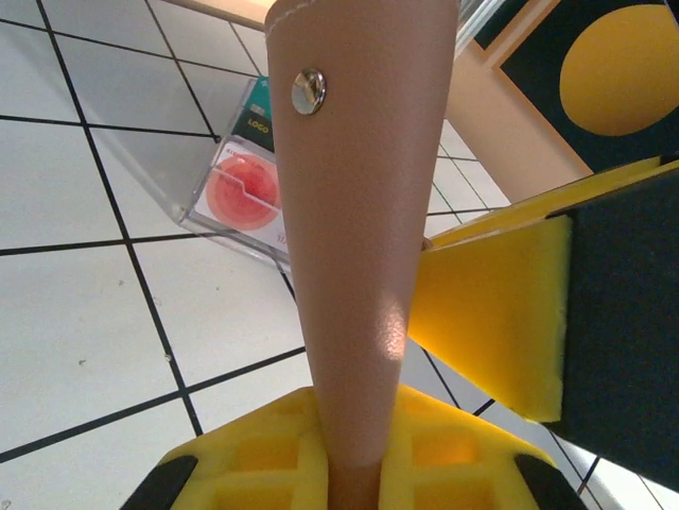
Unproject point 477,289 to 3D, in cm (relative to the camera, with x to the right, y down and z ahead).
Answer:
(2.5, 0.6, 7.6)

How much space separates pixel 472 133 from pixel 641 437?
77.1 centimetres

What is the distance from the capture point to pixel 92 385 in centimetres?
20.3

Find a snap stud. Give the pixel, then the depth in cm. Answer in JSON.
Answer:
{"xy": [309, 90], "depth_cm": 5.5}

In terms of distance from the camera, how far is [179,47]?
0.407 meters

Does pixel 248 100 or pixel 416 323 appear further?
pixel 248 100

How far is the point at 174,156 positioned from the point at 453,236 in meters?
0.276

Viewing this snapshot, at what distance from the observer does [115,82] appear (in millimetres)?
330

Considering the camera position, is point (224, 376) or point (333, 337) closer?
point (333, 337)

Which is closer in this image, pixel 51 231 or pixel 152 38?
pixel 51 231

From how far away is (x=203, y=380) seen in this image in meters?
0.235

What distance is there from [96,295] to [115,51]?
23.7 cm

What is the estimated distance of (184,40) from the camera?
1.374 ft

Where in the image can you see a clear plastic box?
[239,186]

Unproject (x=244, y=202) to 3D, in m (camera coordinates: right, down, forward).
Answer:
(-0.065, -0.038, 0.292)

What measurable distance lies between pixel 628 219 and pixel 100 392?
0.225 m

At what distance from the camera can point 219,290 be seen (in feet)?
0.901

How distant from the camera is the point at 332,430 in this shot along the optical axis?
64 mm

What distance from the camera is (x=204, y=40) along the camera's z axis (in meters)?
0.439
